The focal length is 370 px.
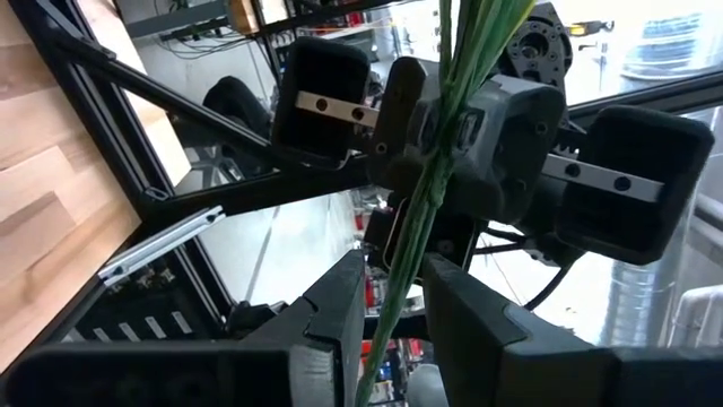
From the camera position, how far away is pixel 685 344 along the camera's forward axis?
2115 millimetres

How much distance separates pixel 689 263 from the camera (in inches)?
99.63

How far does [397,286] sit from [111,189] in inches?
18.08

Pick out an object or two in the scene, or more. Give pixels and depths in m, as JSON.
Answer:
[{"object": "green stems", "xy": [435, 159], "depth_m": 0.108}]

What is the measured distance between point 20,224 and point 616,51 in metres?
2.835

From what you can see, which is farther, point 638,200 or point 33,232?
point 33,232

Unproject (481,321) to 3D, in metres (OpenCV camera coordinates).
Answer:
(0.022, 0.021, 0.067)

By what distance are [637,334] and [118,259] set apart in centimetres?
333.9

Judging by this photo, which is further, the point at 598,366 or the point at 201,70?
the point at 201,70

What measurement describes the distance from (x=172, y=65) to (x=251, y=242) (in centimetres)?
146.2

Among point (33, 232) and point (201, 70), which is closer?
point (33, 232)

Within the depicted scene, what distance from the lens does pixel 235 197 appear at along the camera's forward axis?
18.90 inches

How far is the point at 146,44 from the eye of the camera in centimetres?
202.0

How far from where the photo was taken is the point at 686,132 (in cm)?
14.7

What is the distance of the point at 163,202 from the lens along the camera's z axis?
483 mm

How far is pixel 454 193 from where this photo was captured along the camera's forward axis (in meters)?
0.161

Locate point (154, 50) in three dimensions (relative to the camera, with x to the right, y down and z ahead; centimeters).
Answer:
(-122.3, -91.0, 211.4)

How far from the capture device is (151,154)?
0.512 metres
